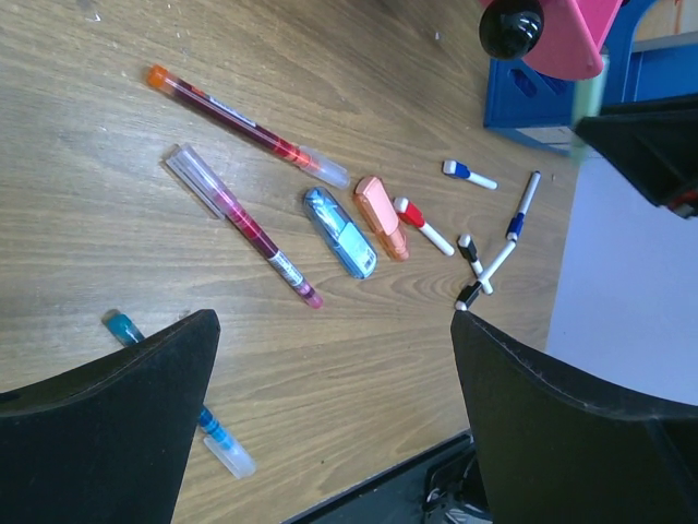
If the robot shifts sideways to the camera's left, does it go away from or toward the magenta pen located at (182, 161)?
Toward
From the camera's view, would pushing the magenta pen located at (182, 161) on its right side make it slide toward the blue-capped marker located at (456, 169)?
No
After giving the photo a quarter turn to the left, is the gripper above or below the teal pen located at (219, 441)?
Above
To reach the blue-capped marker located at (456, 169) from the image centre, should the gripper move away from or towards the image's left edge?
Away from
If I crop a thin strip at a time from the right side, which of the red-capped marker located at (410, 215) or the teal pen located at (219, 441) stays in the picture longer?
The teal pen
If a photographer sorted just the red-capped marker located at (410, 215) and the magenta pen located at (182, 161) into near and far layers, would the red-capped marker located at (410, 215) go in the foreground or the background?
The background
